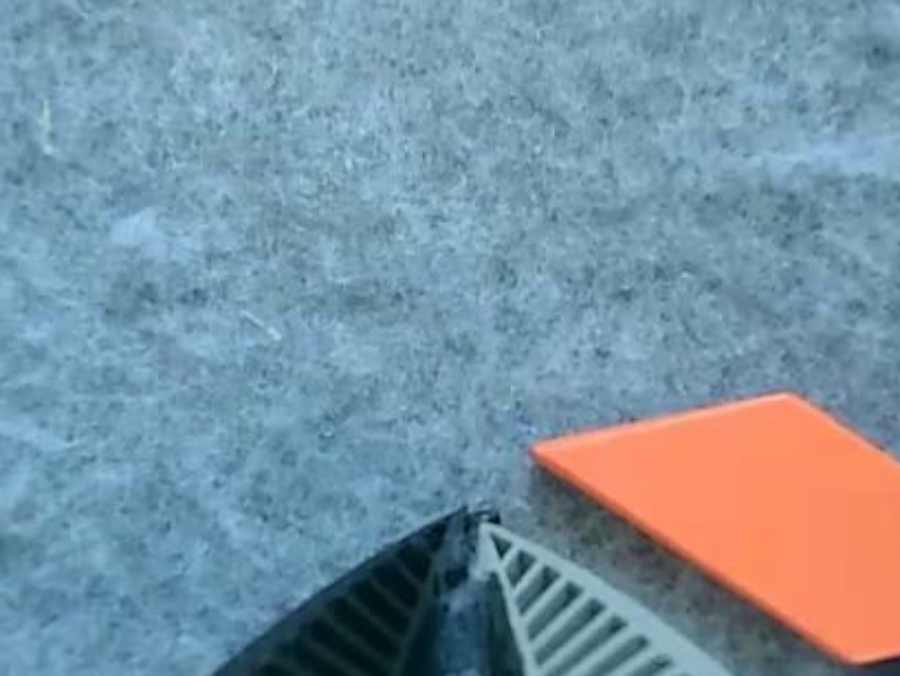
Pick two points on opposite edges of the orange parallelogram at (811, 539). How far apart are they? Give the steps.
Actual size ≈ 2.5 cm
Edges: (766, 611), (873, 445)
Apparent size = sqrt((873 - 766)^2 + (611 - 445)^2) = 197 px
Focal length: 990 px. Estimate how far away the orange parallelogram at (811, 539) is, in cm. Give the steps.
Distance from the camera = focal length * actual size / apparent size = 990 * 2.5 / 197 = 12.6 cm
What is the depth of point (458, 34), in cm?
13.7
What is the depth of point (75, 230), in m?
0.13
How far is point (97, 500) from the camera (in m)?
0.13
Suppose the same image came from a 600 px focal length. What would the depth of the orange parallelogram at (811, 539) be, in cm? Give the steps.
Distance from the camera = focal length * actual size / apparent size = 600 * 2.5 / 197 = 7.6 cm
